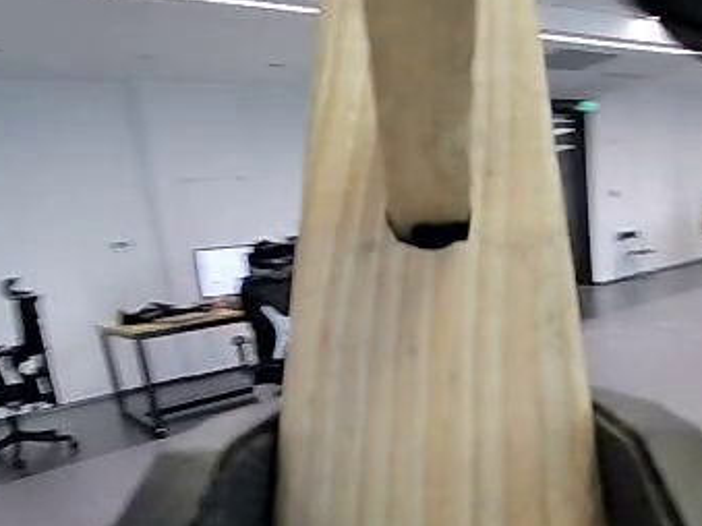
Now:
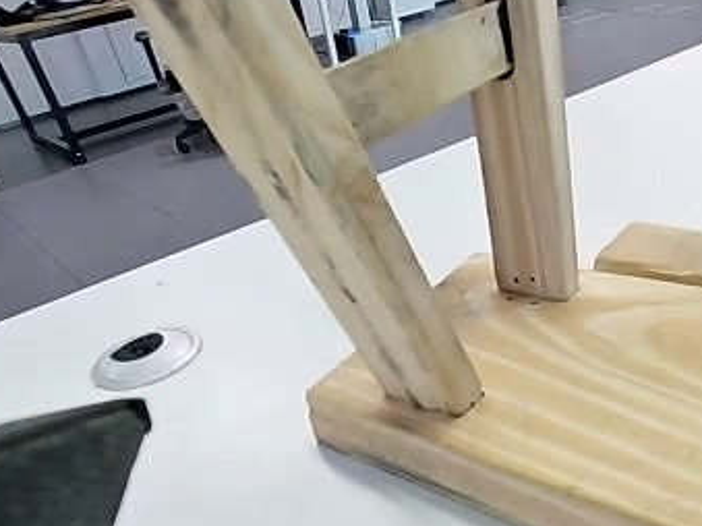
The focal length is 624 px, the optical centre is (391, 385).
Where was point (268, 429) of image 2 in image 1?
out of view
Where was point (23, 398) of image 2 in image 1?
out of view
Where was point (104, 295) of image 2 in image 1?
out of view
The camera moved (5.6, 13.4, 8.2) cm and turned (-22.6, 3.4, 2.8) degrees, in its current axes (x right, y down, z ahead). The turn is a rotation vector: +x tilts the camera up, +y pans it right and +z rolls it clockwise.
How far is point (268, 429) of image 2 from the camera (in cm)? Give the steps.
In image 1: out of view, so can't triangulate
Depth by eye ≈ 28.7 cm
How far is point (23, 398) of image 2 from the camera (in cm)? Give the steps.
In image 1: out of view, so can't triangulate
Depth by eye ≈ 33.8 cm
